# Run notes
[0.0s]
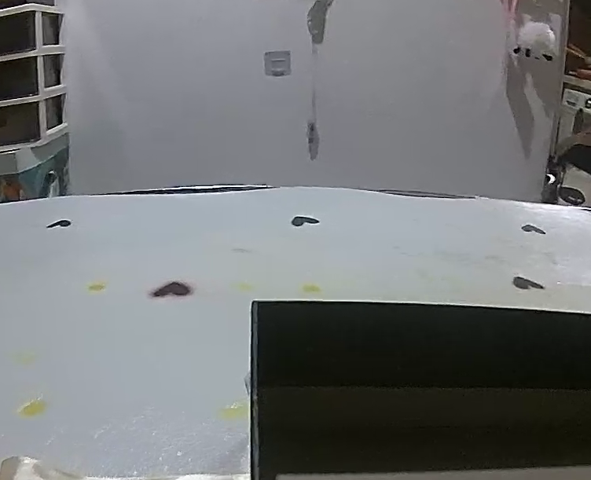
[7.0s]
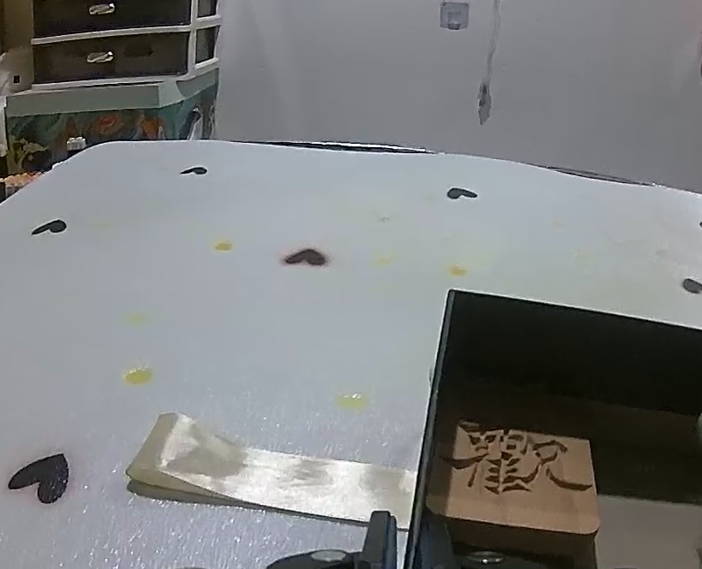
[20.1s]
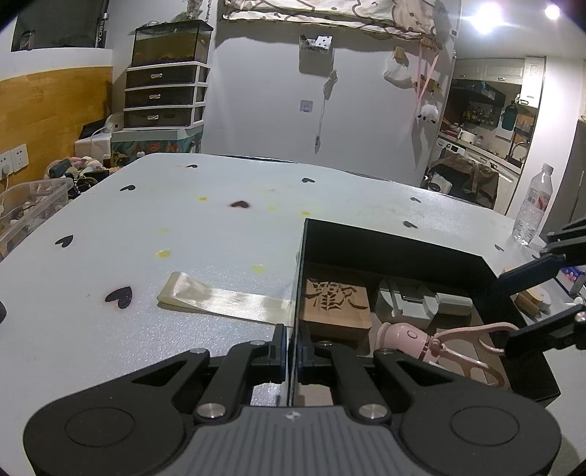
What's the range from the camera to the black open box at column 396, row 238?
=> 9.6 inches
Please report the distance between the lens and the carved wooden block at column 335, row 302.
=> 8.7 inches
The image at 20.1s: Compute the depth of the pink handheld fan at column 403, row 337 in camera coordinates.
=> 7.7 inches
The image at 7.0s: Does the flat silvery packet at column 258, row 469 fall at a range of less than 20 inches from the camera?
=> yep
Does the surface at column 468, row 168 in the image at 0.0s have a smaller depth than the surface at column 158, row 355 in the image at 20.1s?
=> nope
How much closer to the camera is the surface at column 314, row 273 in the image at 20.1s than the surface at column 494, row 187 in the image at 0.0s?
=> 43.9 inches
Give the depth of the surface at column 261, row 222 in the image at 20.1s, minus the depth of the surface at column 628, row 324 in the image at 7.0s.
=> 5.2 inches
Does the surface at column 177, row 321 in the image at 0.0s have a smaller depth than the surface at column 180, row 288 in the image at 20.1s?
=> nope
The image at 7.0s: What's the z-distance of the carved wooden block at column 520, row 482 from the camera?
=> 8.6 inches
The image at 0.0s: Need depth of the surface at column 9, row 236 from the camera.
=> 21.7 inches
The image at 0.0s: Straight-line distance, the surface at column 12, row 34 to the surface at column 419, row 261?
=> 35.5 inches
